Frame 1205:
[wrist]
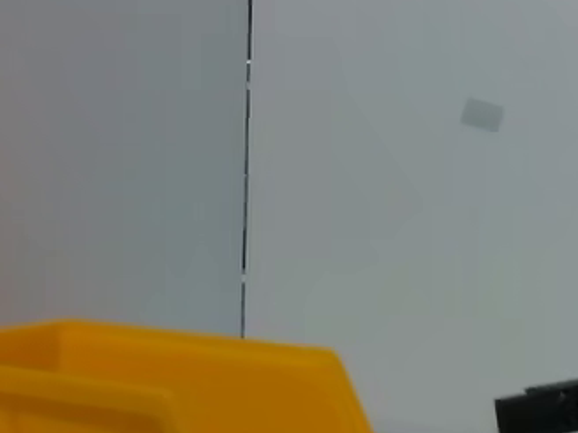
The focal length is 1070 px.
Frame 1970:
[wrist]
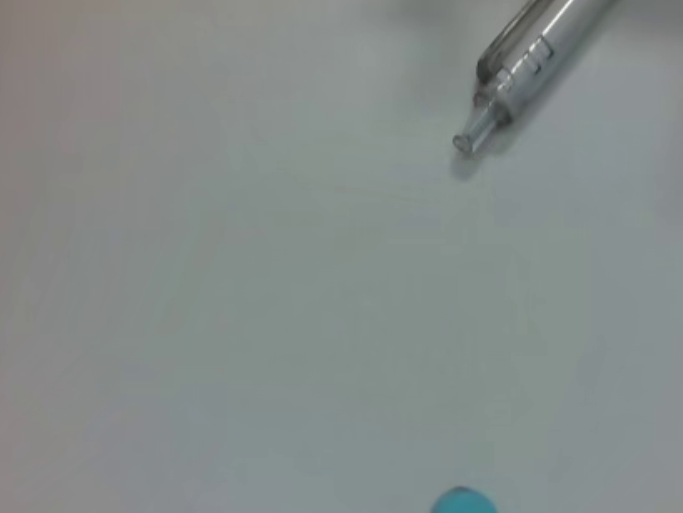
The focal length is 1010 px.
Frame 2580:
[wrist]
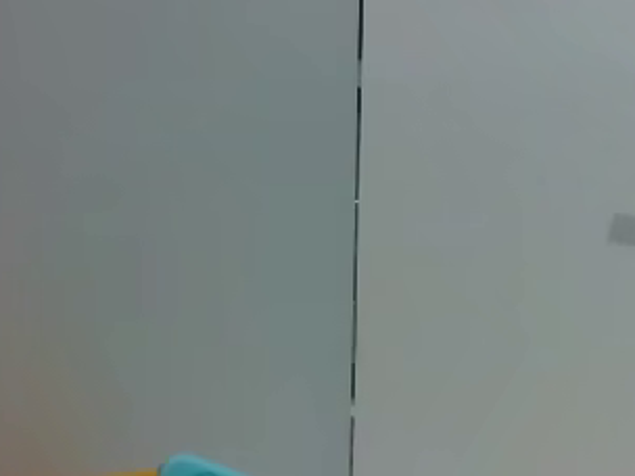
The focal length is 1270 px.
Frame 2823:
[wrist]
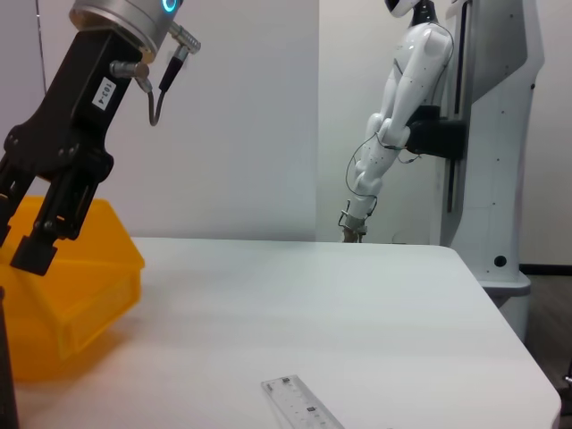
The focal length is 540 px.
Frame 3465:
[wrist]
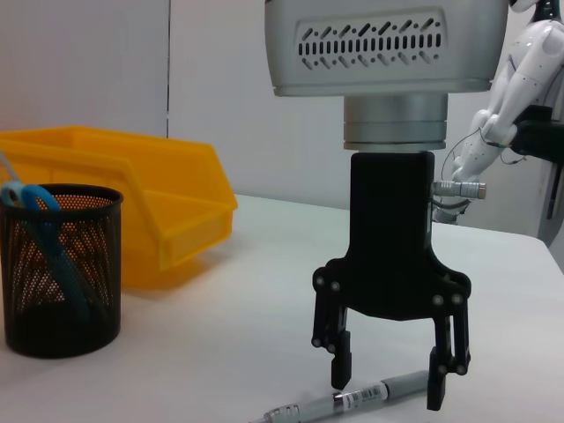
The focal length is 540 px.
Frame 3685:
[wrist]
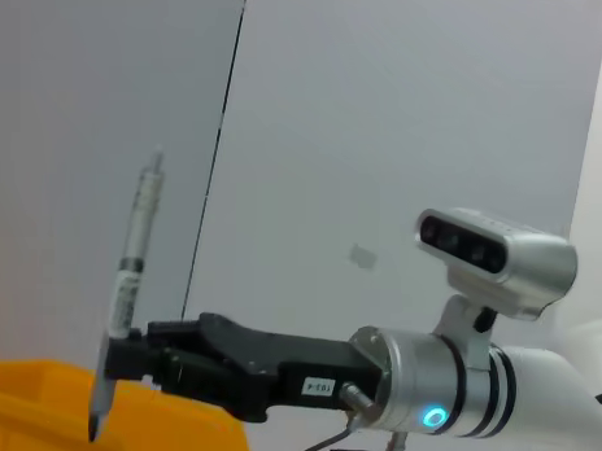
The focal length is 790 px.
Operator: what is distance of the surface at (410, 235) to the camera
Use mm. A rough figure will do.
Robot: 857 mm.
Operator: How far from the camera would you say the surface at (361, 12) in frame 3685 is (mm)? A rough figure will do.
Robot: 897 mm.
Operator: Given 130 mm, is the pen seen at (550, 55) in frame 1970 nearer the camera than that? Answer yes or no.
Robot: No.
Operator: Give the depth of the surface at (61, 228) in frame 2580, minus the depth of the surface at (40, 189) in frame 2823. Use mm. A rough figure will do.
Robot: -157 mm.
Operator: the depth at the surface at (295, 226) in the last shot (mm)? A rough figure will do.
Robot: 894 mm.
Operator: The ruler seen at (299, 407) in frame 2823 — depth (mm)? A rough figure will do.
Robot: 398 mm.
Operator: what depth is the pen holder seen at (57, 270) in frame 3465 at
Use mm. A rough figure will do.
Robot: 357 mm.
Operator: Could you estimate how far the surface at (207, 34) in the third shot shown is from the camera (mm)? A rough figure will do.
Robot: 767 mm.
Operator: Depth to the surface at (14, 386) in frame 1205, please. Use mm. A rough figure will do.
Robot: 467 mm.
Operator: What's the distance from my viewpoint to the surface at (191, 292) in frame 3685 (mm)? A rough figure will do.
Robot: 919 mm.
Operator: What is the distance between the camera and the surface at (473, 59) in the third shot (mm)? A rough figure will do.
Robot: 901 mm.
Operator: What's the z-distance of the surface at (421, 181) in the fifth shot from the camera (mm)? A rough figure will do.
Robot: 265 mm.
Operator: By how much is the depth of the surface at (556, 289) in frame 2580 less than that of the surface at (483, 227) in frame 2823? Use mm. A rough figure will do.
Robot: 1147 mm.
